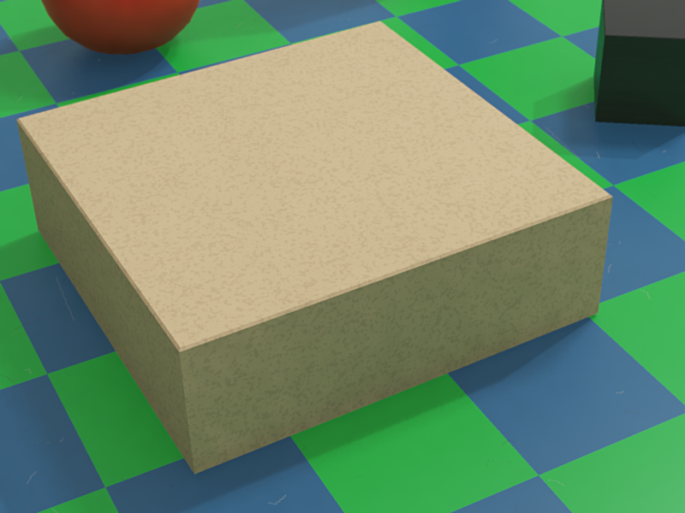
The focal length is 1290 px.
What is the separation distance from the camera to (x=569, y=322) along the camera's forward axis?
0.449 m

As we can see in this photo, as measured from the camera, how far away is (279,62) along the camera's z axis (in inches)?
19.81

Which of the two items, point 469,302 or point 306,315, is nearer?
point 306,315

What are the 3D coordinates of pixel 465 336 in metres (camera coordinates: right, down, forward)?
(0.041, 0.026, 0.425)

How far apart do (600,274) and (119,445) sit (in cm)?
17.2

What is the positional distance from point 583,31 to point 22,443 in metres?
0.357

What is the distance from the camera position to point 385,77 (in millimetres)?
492

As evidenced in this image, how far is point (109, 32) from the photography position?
1.925 feet

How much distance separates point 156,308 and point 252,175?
2.97 inches

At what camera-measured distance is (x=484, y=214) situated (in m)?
0.417

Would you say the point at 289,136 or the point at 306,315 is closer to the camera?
the point at 306,315

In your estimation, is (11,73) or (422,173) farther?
(11,73)

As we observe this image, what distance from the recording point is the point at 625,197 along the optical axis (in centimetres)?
51.4

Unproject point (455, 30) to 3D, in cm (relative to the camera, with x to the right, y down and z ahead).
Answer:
(5.6, -11.2, 63.5)

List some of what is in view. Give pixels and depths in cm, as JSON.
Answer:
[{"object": "box", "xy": [308, 233], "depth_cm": 41.0}]

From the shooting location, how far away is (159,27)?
1.943 feet

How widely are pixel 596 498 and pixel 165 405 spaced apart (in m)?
0.135

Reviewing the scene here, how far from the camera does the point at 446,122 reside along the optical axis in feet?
1.522
